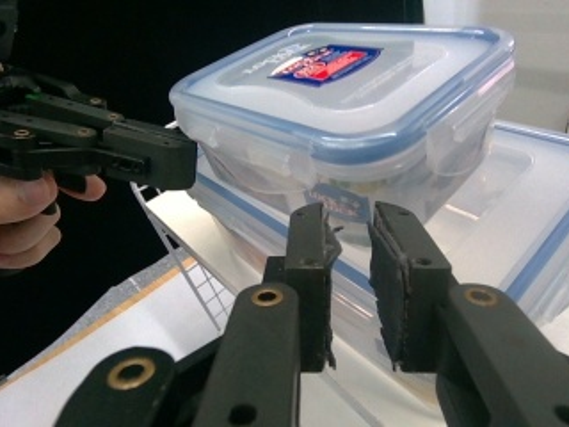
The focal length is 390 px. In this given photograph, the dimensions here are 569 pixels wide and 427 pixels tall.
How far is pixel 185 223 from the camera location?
0.30 m

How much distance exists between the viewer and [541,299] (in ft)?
0.41

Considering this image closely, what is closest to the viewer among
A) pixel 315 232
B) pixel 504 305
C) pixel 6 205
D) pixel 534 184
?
pixel 504 305

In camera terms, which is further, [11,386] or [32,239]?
[11,386]

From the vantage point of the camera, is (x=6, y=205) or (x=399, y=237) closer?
(x=399, y=237)

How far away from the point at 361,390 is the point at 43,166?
6.80 inches

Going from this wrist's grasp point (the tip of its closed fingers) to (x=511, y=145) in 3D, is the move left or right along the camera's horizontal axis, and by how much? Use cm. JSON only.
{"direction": "right", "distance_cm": 9.2}

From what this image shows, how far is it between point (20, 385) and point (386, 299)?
56.5 cm

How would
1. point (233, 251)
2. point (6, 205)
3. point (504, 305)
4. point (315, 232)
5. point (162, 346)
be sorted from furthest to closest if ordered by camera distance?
point (162, 346), point (233, 251), point (6, 205), point (315, 232), point (504, 305)

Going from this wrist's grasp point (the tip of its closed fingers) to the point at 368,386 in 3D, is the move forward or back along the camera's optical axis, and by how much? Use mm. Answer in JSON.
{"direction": "forward", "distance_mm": 58}

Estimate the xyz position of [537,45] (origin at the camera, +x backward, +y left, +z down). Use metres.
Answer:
(-1.353, -0.941, -0.625)

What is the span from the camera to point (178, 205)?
32.6 cm

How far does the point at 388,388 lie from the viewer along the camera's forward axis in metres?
0.17

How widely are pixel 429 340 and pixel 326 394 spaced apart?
326 millimetres

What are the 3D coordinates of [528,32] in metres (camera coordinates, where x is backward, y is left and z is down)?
(-1.355, -0.907, -0.671)

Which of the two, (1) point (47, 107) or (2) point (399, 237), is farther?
(1) point (47, 107)

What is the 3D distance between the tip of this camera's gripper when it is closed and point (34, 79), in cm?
20.3

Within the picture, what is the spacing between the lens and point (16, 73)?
0.714ft

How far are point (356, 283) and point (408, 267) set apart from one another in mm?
54

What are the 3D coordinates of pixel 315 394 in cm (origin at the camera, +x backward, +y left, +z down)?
(-36.6, -3.0, 17.2)

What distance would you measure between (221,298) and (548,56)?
1511 mm

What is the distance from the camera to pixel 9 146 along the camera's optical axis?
172 millimetres

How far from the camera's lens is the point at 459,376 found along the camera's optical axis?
2.53 inches

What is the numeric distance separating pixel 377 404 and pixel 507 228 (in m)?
0.09

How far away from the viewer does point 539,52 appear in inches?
53.55

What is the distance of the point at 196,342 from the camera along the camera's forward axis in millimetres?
469

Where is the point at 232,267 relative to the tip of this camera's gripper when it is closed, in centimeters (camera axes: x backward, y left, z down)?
(-14.2, 5.1, 2.9)
